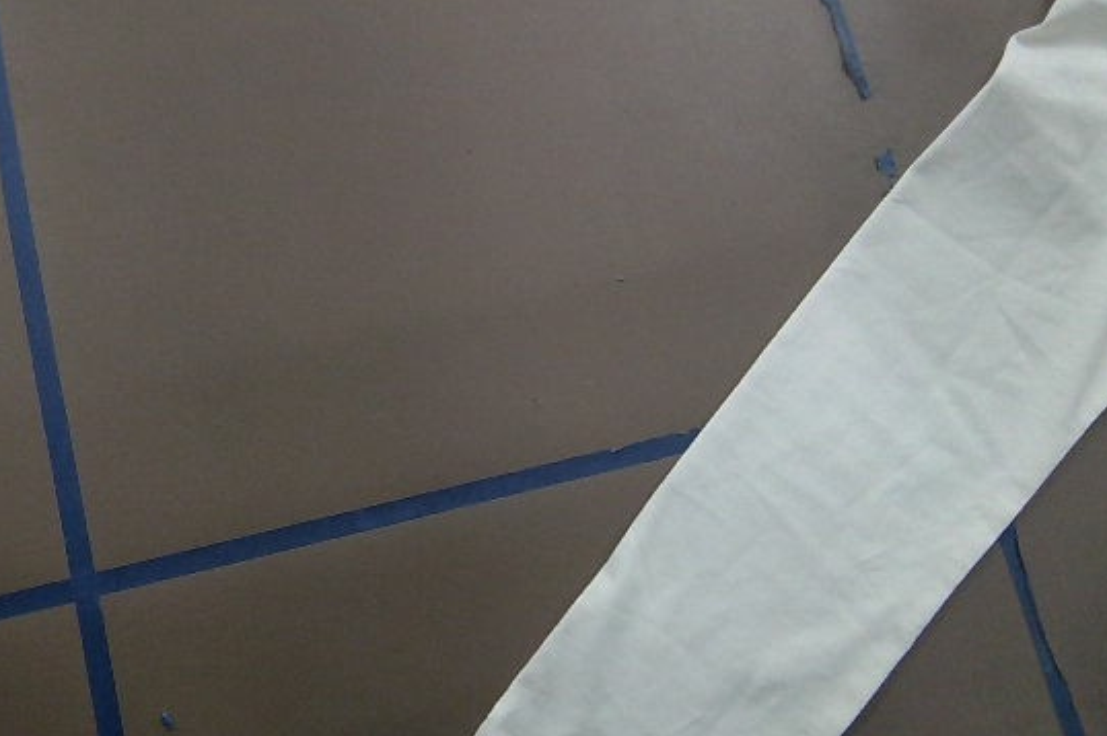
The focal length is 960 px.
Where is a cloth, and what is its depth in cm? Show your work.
Location: (957, 348)
Endpoints: (779, 333), (1018, 511)
Size in the image = √((1018 - 779)² + (511 - 333)²) = 298 px
Actual size ≈ 13.5 cm
Depth = focal length · actual size / size in the image = 960 · 13.5 / 298 = 43.5 cm
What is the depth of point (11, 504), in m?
0.403
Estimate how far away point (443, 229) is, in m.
0.441
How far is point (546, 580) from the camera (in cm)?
41.5
